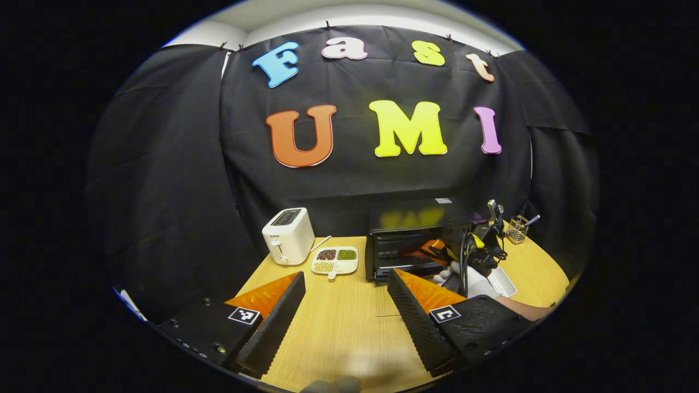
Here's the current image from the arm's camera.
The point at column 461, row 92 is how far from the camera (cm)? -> Looks like 54.5 cm.
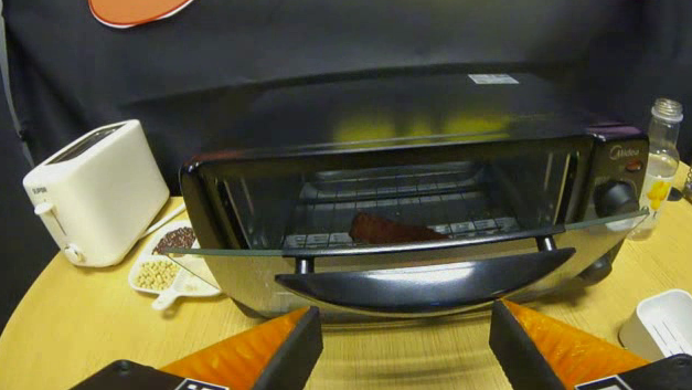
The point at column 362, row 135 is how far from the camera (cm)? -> Looks like 21.5 cm.
